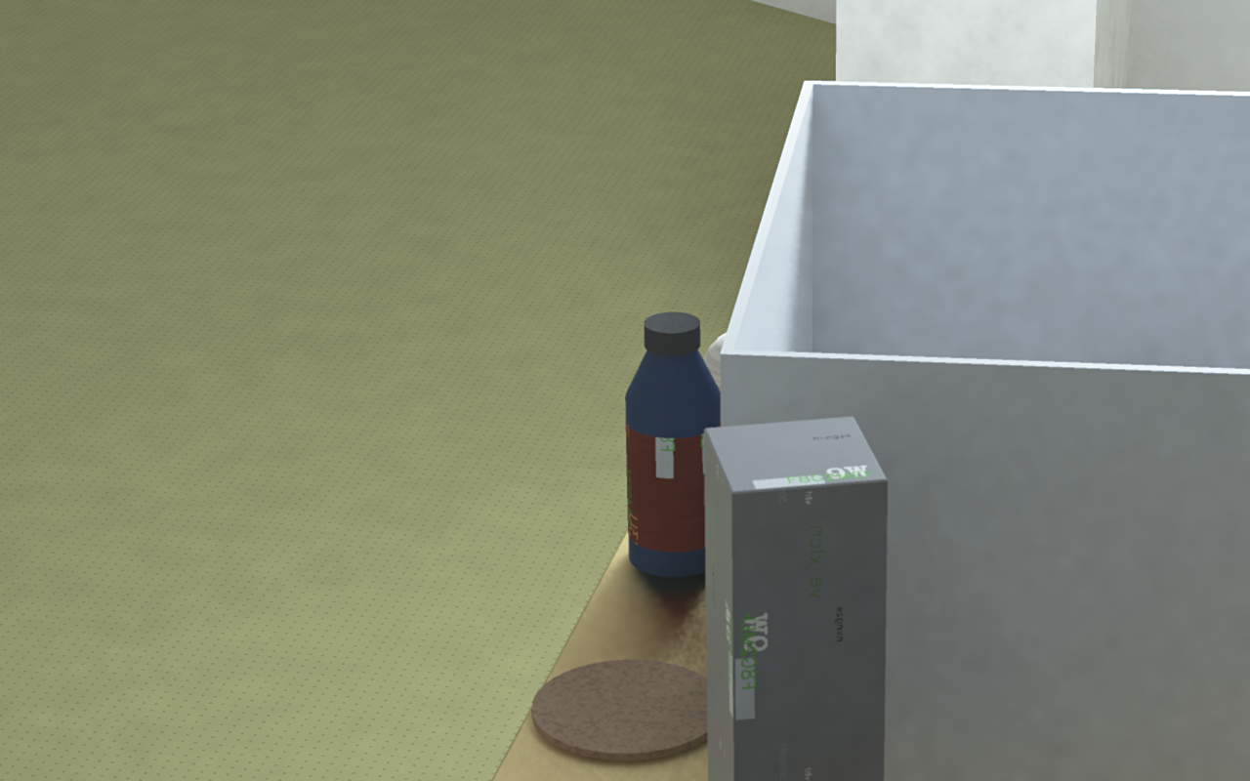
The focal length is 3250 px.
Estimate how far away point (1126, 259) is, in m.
1.843
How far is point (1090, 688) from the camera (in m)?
1.511
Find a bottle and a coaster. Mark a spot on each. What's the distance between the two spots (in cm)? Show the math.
Bottle: at (669, 448), depth ≈ 172.5 cm
Coaster: at (623, 710), depth ≈ 161.3 cm
Gap across the image ≈ 13.0 cm
Depth gap = 172.5 - 161.3 = 11.2 cm
Straight-line distance = √(gap across the image² + depth gap²) = √(13.0² + 11.2²) = 17.2 cm
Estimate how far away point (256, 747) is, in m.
3.179
